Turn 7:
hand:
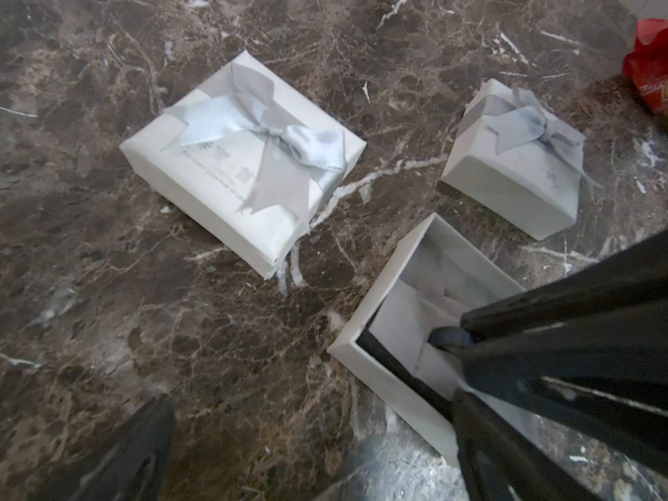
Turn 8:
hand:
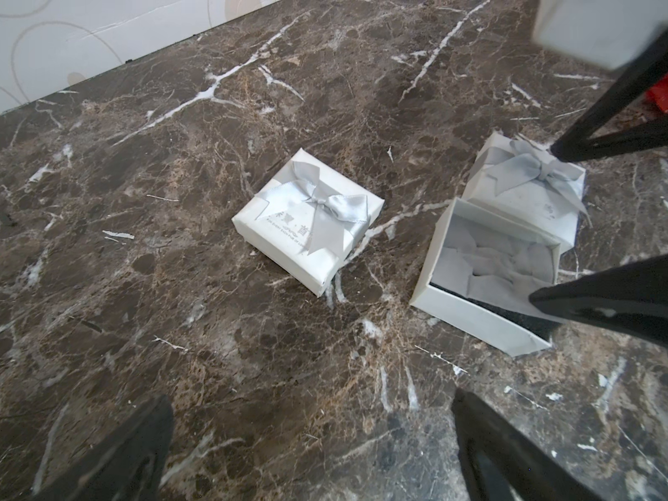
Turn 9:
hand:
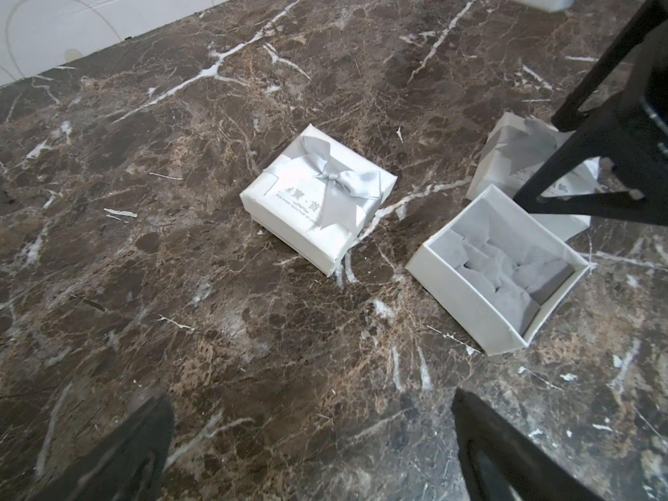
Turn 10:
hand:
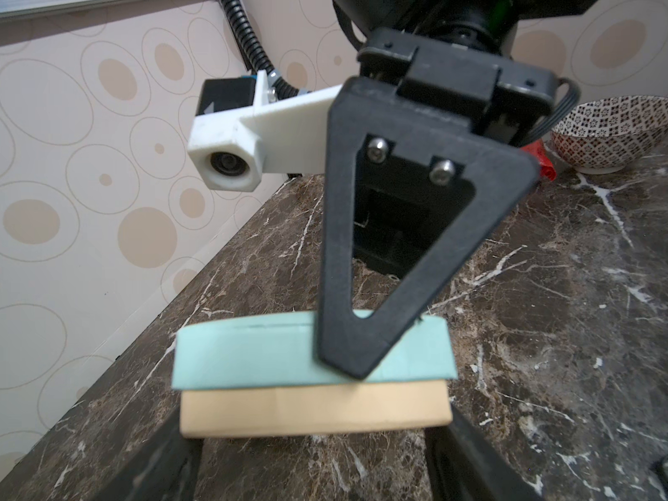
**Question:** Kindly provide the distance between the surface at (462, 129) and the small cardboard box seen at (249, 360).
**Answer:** 90 millimetres.

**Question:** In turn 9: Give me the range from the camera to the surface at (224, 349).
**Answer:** 170 millimetres.

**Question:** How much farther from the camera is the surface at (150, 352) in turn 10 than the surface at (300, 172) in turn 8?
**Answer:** 210 millimetres.

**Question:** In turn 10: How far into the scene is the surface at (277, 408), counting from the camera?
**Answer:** 76 millimetres.

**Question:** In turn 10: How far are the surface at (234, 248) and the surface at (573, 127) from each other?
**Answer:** 588 millimetres.

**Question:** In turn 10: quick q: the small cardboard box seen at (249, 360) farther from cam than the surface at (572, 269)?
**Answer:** No.

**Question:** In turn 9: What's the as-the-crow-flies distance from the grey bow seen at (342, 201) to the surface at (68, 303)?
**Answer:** 188 millimetres.

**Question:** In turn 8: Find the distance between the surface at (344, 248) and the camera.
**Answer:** 176 millimetres.

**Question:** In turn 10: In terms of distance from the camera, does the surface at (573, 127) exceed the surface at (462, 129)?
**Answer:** Yes.

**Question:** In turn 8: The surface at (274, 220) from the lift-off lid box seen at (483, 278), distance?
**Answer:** 131 millimetres.

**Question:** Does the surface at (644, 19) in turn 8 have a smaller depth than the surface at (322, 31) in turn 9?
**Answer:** Yes.

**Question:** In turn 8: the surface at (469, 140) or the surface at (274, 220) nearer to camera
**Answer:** The surface at (274, 220).

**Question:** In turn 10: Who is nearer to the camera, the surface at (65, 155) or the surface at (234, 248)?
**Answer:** The surface at (65, 155).

